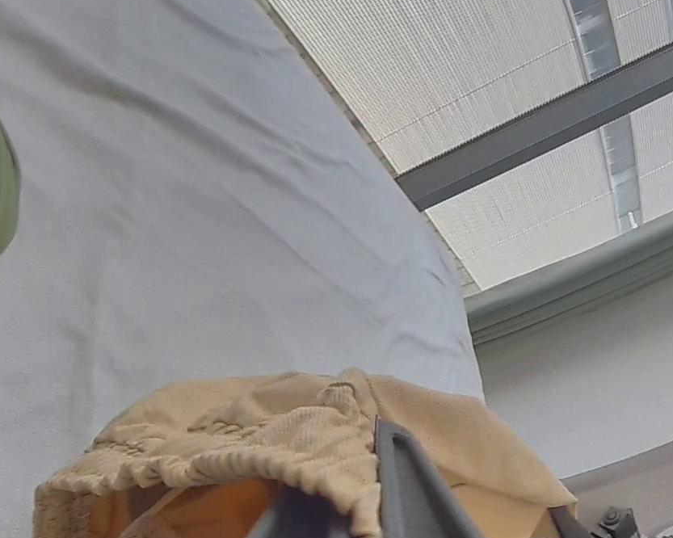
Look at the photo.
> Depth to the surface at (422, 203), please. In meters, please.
Approximately 1.56 meters.
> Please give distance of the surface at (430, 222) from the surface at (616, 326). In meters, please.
I get 1.18 meters.
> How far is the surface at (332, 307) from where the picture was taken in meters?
Looks like 0.70 meters.
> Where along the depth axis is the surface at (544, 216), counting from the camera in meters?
It's roughly 1.66 meters from the lens.
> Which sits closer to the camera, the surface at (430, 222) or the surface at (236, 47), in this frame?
The nearer one is the surface at (236, 47).
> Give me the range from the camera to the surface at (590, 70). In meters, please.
Its depth is about 1.25 meters.
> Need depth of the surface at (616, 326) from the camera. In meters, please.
Roughly 1.89 meters from the viewpoint.
